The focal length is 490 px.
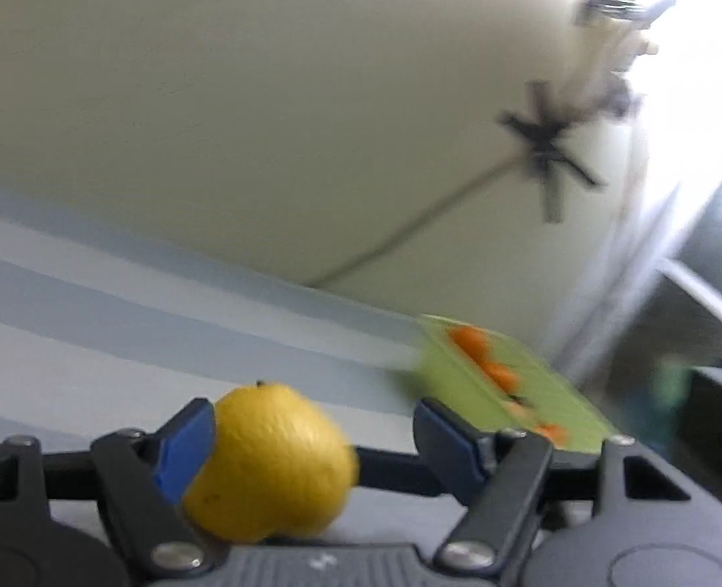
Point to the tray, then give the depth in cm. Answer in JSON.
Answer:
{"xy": [562, 396], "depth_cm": 44.5}

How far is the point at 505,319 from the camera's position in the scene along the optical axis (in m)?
0.694

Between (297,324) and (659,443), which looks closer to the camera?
(297,324)

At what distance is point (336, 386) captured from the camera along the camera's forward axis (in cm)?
33.3

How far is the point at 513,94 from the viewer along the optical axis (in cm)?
47.8

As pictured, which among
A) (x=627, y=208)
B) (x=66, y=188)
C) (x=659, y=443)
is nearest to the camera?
(x=66, y=188)

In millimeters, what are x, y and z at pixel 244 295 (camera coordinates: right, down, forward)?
(-91, 2, 381)

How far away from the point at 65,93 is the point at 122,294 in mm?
164

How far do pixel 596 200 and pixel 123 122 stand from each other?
0.608 metres

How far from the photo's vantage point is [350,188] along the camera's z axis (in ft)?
1.507

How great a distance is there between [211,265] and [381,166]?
18.4 cm

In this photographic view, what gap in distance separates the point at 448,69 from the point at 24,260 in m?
0.390

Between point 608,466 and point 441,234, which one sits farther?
point 441,234

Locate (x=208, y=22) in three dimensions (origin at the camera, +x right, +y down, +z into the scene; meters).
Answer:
(-0.110, -0.203, 0.318)

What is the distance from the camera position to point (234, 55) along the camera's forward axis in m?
0.341

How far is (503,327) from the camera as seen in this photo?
2.307 feet

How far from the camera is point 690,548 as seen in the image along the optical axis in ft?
0.168

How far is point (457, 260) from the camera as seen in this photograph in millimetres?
579
